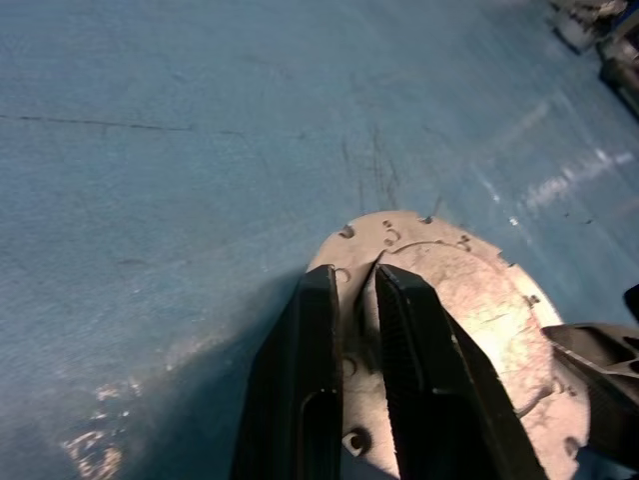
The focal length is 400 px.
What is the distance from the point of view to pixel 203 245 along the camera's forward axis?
0.145 m

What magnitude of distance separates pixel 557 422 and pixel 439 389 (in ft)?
0.239

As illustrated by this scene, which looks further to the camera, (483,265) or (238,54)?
(238,54)

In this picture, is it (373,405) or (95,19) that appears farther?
(95,19)

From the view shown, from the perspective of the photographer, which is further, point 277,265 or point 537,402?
point 277,265

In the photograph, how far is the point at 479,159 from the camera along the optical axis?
0.310 metres

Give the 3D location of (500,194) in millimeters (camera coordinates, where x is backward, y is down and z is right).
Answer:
(-300, -37, 139)

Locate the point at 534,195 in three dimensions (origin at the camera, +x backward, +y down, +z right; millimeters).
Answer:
(-329, -40, 182)

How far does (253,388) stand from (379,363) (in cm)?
4.5

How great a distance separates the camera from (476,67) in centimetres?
41.6

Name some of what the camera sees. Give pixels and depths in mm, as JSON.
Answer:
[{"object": "lid", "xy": [454, 301], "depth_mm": 116}]

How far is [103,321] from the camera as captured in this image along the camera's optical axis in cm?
11.6

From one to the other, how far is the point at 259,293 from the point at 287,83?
0.136m

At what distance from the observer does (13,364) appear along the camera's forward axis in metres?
0.100

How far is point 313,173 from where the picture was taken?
20.1 centimetres

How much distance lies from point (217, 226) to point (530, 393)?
0.118 metres

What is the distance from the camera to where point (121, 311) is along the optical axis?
0.120 meters

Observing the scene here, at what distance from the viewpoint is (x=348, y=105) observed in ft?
0.820
